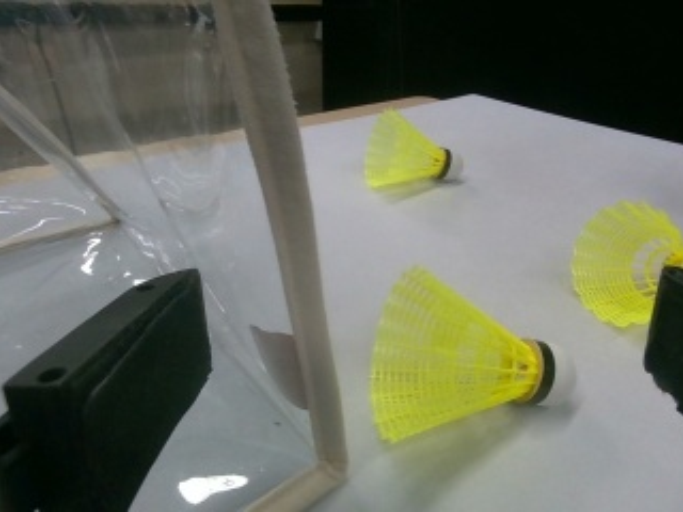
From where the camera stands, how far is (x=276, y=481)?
164 millimetres

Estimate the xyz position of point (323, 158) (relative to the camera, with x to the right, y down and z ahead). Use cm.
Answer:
(-1.6, -9.2, 44.3)

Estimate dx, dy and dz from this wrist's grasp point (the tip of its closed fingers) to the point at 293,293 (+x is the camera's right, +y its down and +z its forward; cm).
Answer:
(-3.2, 0.3, 1.5)

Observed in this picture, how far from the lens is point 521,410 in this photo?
0.191m

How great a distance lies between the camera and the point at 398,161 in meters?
0.379

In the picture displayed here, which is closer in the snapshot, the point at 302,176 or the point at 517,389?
the point at 302,176

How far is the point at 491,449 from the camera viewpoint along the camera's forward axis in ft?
0.576

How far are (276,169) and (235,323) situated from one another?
0.147 metres

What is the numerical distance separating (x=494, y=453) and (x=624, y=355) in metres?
0.096

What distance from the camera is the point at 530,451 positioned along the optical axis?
17.5cm

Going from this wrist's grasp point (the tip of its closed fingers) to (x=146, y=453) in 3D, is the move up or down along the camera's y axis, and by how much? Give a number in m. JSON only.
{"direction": "down", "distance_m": 0.023}

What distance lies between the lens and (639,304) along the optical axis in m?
0.244

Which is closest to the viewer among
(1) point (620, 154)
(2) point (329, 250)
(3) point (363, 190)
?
(2) point (329, 250)

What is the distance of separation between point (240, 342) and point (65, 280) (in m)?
0.114

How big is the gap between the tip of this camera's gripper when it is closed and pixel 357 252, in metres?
0.188

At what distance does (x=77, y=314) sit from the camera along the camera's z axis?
0.793 ft

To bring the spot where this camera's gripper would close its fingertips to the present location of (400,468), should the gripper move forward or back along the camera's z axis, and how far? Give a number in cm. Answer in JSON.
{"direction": "forward", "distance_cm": 5.7}

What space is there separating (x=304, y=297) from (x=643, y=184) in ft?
1.333

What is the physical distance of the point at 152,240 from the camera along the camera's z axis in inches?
12.14

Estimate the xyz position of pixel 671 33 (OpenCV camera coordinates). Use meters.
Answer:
(0.549, -0.372, 0.721)

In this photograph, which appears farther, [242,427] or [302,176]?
[242,427]

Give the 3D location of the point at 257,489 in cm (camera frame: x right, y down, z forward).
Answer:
(-2.9, 8.1, 16.2)

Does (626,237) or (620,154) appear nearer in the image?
(626,237)

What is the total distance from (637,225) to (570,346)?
0.081m

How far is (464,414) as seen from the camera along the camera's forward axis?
0.565 feet

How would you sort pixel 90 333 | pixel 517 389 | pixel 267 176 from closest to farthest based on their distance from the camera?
pixel 90 333 < pixel 267 176 < pixel 517 389

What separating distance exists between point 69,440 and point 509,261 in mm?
272
